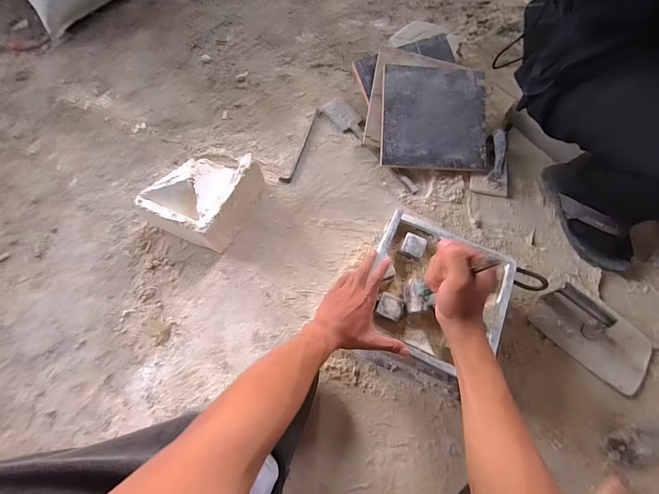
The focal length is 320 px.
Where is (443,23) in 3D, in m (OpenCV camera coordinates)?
(0.350, -0.686, 0.982)

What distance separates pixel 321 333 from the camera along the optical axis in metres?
0.434

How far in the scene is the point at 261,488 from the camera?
1.374 ft

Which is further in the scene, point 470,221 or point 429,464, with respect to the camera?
point 470,221

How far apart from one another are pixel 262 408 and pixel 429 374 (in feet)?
1.378

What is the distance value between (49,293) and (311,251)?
535 mm

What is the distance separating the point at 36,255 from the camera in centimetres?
67.1

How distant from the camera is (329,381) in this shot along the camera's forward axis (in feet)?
1.943

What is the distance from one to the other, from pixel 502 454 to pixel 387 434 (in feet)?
0.972

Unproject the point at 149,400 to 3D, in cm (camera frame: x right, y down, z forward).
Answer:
(-31.9, 27.1, 56.5)

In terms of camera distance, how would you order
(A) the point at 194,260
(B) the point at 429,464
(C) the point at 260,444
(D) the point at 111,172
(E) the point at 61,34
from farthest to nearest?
1. (E) the point at 61,34
2. (D) the point at 111,172
3. (A) the point at 194,260
4. (B) the point at 429,464
5. (C) the point at 260,444

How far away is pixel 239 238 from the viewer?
693mm

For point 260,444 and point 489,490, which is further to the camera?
point 489,490

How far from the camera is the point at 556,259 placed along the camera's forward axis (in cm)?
69.0

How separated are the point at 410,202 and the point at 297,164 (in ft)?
0.920

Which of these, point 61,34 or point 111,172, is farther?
point 61,34

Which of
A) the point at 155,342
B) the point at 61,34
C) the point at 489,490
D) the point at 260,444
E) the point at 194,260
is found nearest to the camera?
the point at 260,444

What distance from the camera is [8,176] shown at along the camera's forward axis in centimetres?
74.4

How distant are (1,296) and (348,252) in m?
0.701

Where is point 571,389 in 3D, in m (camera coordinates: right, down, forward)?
(0.458, 0.270, 0.607)

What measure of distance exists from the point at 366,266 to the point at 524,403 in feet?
1.321

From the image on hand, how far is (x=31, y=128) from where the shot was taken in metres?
0.796

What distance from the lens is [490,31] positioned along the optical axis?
3.217ft
